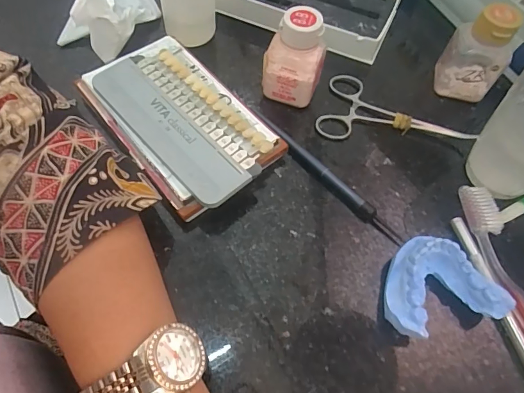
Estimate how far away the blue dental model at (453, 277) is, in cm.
24.5
